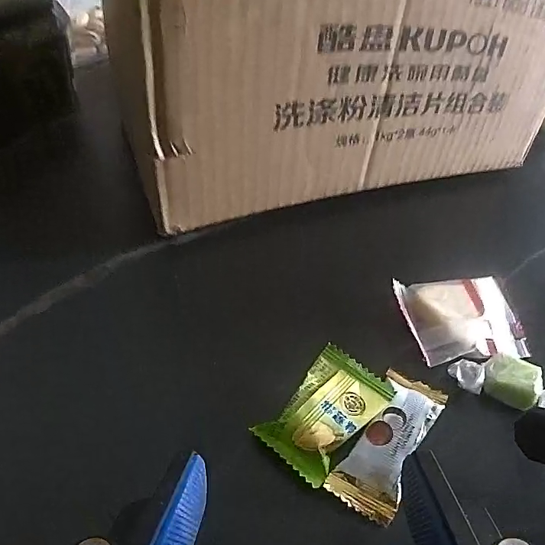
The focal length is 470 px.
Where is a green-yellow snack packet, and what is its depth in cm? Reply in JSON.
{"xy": [340, 396], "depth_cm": 16.4}
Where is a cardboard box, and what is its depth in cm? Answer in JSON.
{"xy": [302, 44], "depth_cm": 15.0}
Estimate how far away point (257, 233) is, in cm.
21.8
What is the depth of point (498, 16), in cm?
16.4
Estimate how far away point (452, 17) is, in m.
0.160
